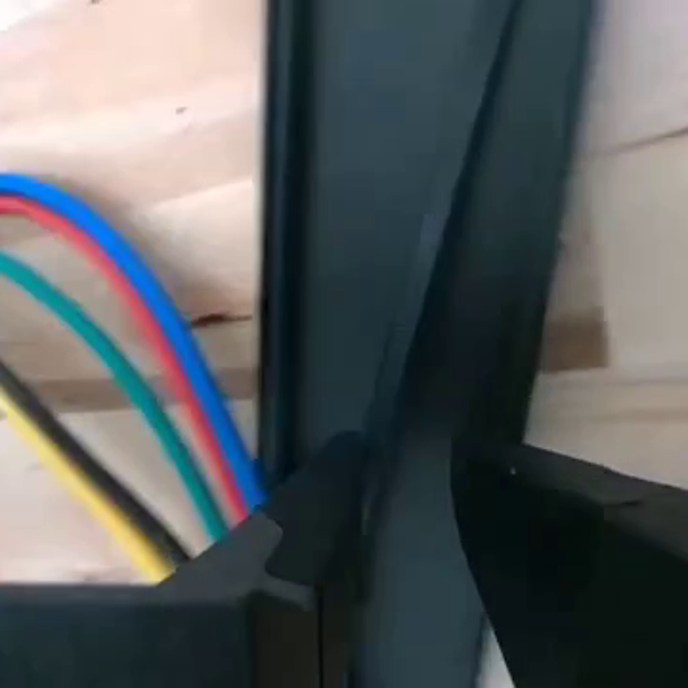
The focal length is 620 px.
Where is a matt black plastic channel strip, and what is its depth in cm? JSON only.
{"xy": [427, 86], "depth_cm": 10.0}
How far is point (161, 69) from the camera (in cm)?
12.0
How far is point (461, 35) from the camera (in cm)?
9.6
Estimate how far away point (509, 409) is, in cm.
10.8
